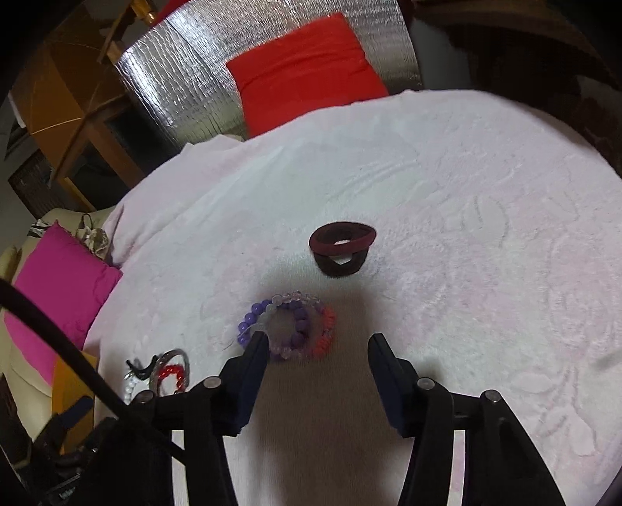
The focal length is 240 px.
Question: Of the spot at [463, 315] and the spot at [351, 88], which sits deeper in the scene?
Answer: spot at [351, 88]

Question: How much deeper does the spot at [435, 95] sit in the image than the spot at [229, 243]? Answer in cm. Number only.
Answer: 7.8

Question: Nearer to camera: the spot at [282, 357], or the spot at [269, 185]?
Answer: spot at [282, 357]

Question: Depth reading at the spot at [339, 440]? Answer in cm. Number only.
Answer: 11.1

Question: Give an estimate of the distance between the spot at [229, 243] and the spot at [435, 95]. Answer in cm. Number only.
Answer: 47.5

